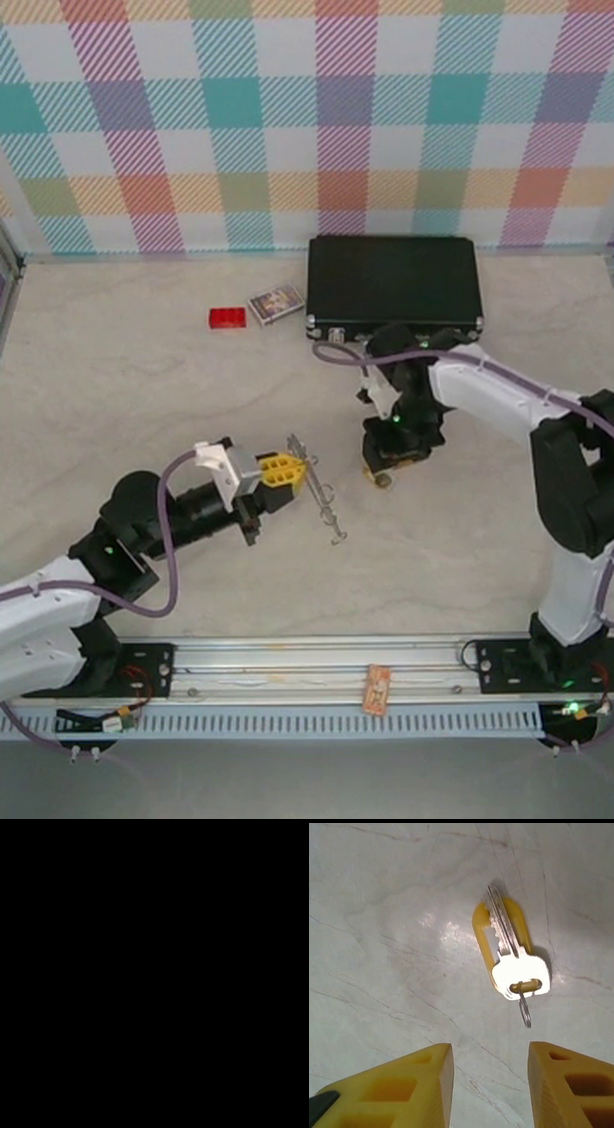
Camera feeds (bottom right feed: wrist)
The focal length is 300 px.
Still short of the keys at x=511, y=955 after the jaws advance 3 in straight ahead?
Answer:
No
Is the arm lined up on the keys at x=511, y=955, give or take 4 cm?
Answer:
Yes
